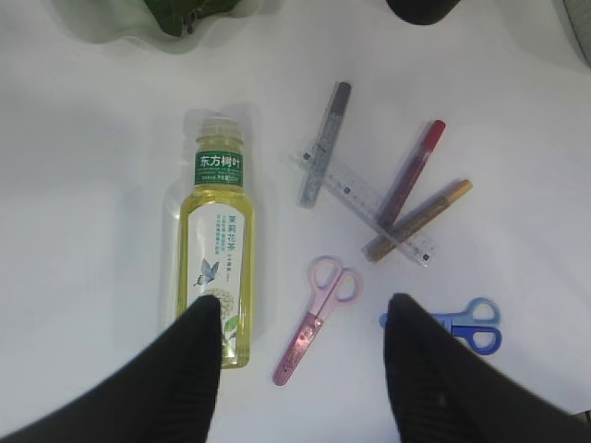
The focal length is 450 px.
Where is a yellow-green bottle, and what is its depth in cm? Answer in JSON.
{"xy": [216, 212], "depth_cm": 35.7}
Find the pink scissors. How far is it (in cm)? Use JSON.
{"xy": [329, 294], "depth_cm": 42.7}
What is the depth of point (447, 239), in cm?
45.5
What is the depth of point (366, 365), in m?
0.429
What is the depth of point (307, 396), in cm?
41.6
